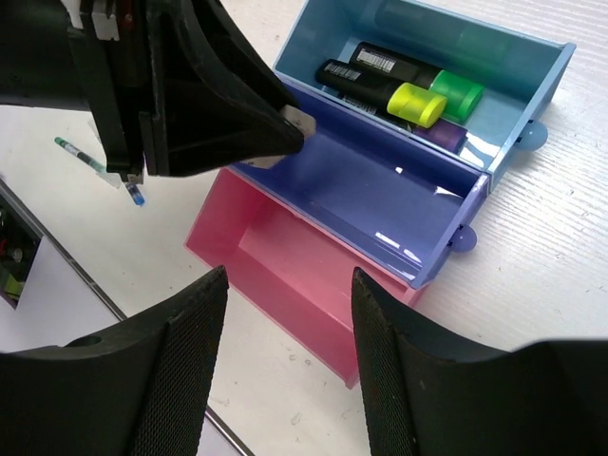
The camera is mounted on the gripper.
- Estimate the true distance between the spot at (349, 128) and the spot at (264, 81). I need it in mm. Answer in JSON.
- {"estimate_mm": 104}
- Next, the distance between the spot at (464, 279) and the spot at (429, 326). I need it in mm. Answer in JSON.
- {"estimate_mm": 199}
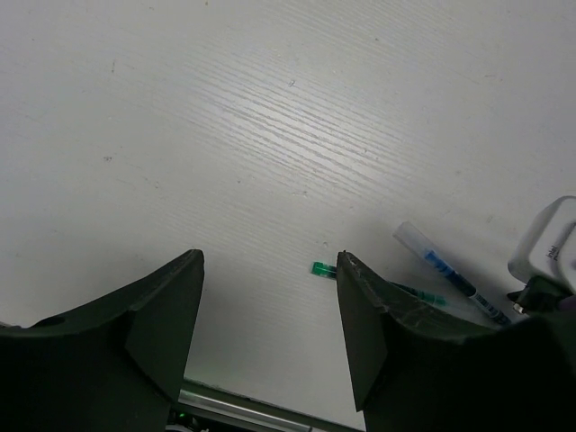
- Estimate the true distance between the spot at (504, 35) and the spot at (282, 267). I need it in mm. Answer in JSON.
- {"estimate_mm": 257}
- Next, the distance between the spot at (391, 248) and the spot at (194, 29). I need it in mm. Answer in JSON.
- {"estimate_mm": 219}
